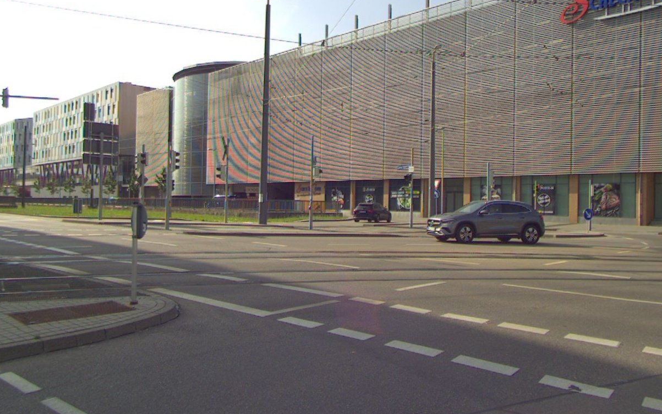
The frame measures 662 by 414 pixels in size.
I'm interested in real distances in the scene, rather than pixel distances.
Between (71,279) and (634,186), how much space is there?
5191 cm

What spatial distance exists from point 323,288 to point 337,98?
217 ft

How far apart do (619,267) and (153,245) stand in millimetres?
10959

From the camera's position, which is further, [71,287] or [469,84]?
[469,84]

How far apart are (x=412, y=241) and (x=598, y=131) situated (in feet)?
131

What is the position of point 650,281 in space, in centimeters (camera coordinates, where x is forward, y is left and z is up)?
(1034, -555, -124)

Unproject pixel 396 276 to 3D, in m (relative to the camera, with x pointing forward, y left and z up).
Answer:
(9.91, -1.13, -1.19)

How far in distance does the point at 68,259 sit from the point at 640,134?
50.8 m

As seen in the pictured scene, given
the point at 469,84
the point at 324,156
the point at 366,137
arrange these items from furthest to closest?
1. the point at 324,156
2. the point at 366,137
3. the point at 469,84

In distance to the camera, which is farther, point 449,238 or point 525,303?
point 449,238

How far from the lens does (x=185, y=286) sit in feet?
25.8

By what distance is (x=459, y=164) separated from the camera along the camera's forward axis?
2400 inches

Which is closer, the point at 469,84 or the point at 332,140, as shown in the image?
the point at 469,84

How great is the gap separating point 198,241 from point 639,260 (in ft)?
37.3

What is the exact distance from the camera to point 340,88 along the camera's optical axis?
72146 mm

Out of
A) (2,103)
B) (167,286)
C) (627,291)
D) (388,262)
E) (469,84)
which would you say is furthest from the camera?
(469,84)

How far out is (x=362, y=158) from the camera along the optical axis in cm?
6982

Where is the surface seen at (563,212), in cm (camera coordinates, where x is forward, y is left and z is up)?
(5449, -2169, -50)

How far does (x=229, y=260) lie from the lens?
1141cm

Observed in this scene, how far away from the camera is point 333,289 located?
810 centimetres

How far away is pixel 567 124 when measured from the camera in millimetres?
53683

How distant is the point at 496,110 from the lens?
58.3m

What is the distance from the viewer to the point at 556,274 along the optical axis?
10.8 meters
